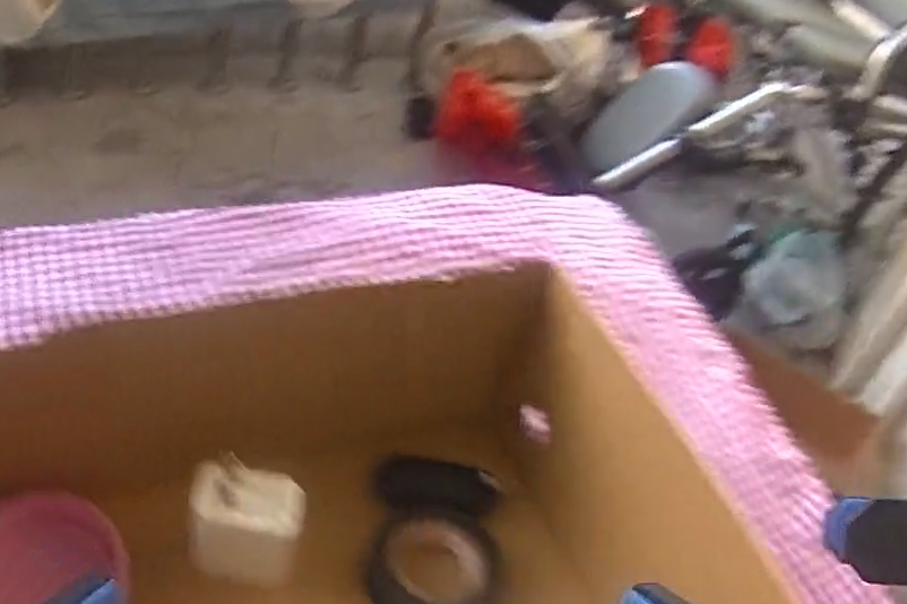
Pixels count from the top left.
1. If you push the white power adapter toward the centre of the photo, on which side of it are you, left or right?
left
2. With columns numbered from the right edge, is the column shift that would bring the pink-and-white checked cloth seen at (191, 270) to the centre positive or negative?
negative
